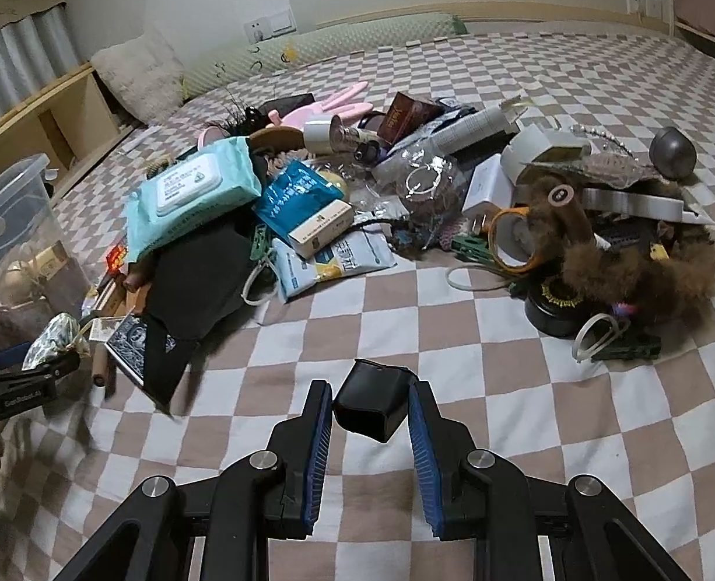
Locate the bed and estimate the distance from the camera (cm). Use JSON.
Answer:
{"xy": [542, 394], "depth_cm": 17.5}

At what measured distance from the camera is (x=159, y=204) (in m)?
0.29

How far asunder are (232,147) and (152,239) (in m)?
0.12

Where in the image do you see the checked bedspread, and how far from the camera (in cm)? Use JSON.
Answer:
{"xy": [572, 412], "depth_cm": 16.1}

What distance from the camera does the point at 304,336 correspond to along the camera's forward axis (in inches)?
9.70

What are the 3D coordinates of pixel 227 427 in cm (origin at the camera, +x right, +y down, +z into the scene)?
(-8.4, 8.8, 20.9)

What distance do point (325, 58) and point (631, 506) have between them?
1.11 m

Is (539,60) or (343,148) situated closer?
(343,148)

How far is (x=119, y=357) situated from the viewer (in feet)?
0.85

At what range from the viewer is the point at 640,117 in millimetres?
361

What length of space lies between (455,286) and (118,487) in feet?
0.95

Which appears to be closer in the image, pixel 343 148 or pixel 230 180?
pixel 230 180

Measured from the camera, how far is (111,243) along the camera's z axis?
18.57 inches

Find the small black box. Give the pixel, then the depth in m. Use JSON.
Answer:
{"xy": [371, 403], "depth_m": 0.115}

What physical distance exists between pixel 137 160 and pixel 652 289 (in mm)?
916

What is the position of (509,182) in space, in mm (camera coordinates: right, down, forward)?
(110, -79, 239)

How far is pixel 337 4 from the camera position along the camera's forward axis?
0.87 meters

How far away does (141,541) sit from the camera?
0.05 metres

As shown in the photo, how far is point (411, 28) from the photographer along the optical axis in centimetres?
82.5
